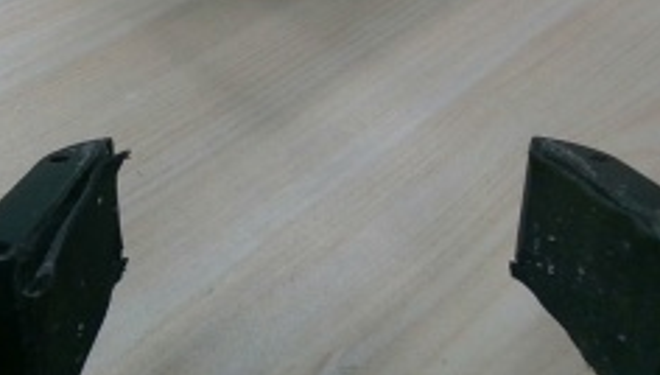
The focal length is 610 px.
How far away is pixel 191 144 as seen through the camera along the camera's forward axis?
0.153 metres

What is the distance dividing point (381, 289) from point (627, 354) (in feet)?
0.205

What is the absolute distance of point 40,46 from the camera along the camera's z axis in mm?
167

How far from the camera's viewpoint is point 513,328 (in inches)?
5.32

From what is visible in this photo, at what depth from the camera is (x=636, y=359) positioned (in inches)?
3.07

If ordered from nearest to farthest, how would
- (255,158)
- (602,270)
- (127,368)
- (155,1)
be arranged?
(602,270) → (127,368) → (255,158) → (155,1)

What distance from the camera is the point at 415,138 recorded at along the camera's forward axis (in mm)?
162

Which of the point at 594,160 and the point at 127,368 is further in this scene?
the point at 127,368

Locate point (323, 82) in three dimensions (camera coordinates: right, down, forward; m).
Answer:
(-0.002, -0.030, 0.171)

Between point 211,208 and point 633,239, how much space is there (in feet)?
0.304

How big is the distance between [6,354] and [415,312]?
0.288 ft

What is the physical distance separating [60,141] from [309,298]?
7.5 centimetres

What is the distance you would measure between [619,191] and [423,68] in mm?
103

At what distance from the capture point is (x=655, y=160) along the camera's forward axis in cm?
16.6

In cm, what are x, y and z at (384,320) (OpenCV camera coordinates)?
(1.1, 2.8, 13.3)

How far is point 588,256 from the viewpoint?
8.5cm

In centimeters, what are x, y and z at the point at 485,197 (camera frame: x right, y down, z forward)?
(3.8, 0.2, 15.4)

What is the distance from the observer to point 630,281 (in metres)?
0.078

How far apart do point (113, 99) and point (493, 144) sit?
0.336 ft

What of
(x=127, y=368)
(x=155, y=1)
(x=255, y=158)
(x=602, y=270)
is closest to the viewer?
(x=602, y=270)

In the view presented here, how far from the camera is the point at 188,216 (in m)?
0.141

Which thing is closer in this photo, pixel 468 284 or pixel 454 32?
pixel 468 284

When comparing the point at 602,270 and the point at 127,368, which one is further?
the point at 127,368
